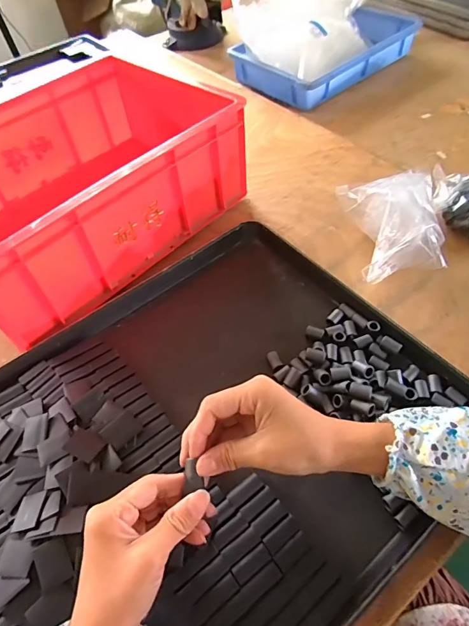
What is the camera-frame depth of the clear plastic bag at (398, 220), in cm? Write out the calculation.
Edges: (407, 170), (430, 269)
Real size across the line of sight ≈ 13.3 cm
Size in the image = sqrt((430 - 407)^2 + (269 - 170)^2) = 102 px
Focal length ≈ 410 px
Depth = focal length * real size / size in the image = 410 * 13.3 / 102 = 53.5 cm
